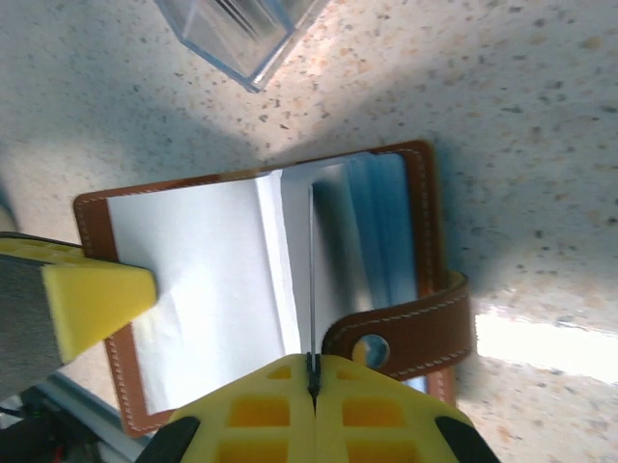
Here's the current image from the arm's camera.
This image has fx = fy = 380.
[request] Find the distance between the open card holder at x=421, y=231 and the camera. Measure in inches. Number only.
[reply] 4.5
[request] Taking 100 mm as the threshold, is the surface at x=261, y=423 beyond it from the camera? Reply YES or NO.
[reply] NO.
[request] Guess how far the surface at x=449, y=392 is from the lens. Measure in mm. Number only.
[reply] 126
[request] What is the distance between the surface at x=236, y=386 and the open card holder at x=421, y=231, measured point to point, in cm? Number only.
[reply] 7.1
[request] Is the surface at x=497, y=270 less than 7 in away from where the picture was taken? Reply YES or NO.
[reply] YES.
